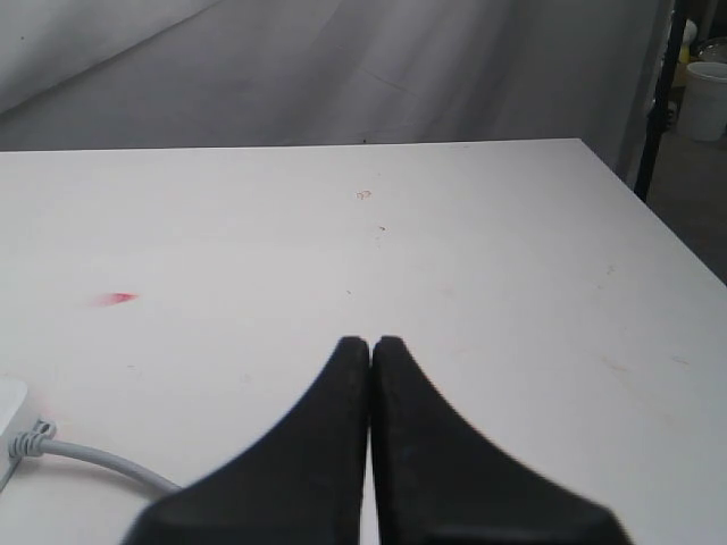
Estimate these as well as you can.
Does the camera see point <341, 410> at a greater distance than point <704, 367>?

No

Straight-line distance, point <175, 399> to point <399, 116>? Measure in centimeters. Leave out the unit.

72.5

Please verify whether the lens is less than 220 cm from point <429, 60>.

Yes

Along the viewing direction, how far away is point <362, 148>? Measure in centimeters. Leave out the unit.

67.4

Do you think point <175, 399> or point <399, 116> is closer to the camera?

point <175, 399>

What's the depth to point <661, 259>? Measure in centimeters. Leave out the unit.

47.5

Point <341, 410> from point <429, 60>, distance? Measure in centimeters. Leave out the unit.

90.8

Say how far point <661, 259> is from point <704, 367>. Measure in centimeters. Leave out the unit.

12.9

